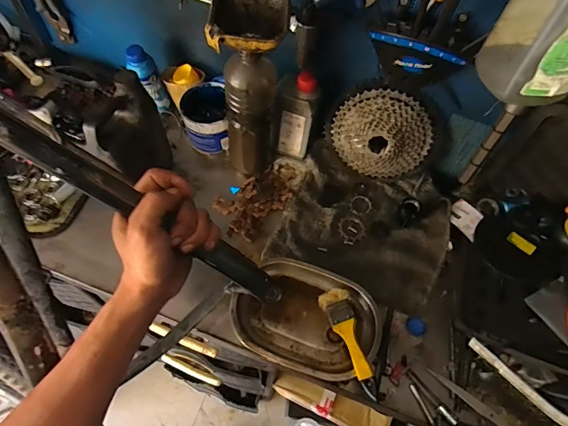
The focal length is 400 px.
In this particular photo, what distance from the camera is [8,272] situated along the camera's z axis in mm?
342

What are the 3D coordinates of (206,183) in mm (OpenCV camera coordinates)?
(-150, -57, 764)

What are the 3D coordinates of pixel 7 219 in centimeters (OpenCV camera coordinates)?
(-30.8, 0.8, 44.2)

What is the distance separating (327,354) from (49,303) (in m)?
0.37

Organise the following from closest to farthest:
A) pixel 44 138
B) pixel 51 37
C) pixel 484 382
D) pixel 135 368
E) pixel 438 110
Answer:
pixel 44 138
pixel 135 368
pixel 484 382
pixel 438 110
pixel 51 37

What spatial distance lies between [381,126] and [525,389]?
0.43 meters

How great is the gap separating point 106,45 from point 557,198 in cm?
85.7

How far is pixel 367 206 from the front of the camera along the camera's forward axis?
726 mm

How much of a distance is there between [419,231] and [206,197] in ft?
1.31

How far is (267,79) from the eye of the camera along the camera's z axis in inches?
21.91

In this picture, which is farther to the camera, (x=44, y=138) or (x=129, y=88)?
(x=129, y=88)

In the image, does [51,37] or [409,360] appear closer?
[409,360]

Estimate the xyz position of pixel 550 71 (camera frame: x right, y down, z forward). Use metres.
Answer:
(0.168, -0.089, 0.250)

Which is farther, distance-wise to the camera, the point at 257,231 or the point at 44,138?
the point at 257,231

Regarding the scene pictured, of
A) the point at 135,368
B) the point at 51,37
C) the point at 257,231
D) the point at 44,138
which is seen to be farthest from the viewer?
the point at 51,37

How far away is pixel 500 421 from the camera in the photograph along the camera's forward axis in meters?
0.54

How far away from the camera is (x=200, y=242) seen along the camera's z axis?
40.1 centimetres

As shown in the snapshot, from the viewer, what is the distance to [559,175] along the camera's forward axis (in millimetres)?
623

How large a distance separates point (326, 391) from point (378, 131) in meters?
0.63

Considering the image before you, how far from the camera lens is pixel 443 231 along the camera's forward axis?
0.67 meters

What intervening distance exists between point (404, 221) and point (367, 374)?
0.898 feet

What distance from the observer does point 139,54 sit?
665 mm

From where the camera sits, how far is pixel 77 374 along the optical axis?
13.57 inches
